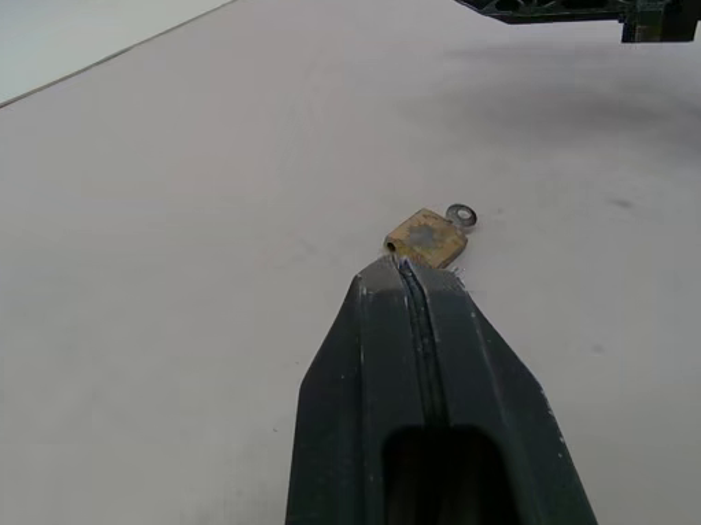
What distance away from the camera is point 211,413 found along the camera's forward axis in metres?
0.157

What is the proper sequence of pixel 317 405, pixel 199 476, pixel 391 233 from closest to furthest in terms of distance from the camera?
pixel 317 405
pixel 199 476
pixel 391 233

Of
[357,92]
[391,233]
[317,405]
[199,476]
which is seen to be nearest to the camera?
[317,405]

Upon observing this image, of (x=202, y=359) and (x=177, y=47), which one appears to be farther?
(x=177, y=47)

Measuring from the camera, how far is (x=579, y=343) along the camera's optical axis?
175 mm

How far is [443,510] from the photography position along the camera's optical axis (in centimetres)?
6.4

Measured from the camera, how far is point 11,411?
156 mm

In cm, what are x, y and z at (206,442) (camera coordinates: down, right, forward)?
(5.0, -4.0, 15.1)

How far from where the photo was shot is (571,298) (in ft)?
0.616

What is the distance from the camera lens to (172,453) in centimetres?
14.8

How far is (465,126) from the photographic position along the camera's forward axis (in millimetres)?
256

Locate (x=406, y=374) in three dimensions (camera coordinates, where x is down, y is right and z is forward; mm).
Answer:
(13, 7, 64)

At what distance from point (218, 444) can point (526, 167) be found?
16.9 cm

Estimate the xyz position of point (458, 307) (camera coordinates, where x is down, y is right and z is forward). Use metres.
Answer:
(0.006, 0.014, 0.073)

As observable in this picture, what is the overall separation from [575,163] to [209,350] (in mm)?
175

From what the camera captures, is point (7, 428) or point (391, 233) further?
point (391, 233)

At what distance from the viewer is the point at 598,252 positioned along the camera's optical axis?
0.665 feet

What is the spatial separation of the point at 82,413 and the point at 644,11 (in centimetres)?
24.6

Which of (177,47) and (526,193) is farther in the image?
(177,47)

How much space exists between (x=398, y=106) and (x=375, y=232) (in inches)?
3.55

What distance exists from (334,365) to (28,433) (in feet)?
0.412

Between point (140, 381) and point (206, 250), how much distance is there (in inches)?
2.19

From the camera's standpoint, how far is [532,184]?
0.751 feet
